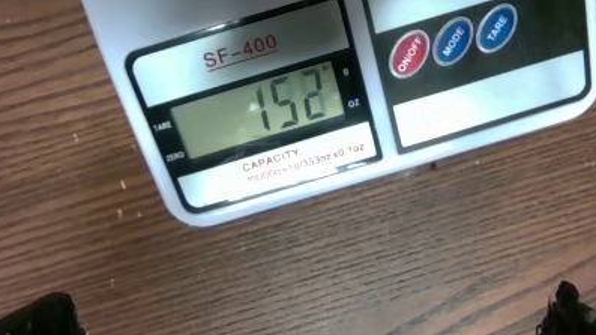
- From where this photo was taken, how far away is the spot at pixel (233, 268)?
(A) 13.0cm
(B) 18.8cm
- (B)
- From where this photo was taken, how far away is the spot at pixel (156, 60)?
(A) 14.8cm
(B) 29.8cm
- (A)
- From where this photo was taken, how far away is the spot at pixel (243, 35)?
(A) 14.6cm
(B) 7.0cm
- (A)
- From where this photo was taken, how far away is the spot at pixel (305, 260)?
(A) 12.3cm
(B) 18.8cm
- (B)
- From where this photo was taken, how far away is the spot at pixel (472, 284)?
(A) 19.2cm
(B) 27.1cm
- (A)
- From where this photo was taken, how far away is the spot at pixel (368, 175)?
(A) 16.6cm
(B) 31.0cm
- (A)
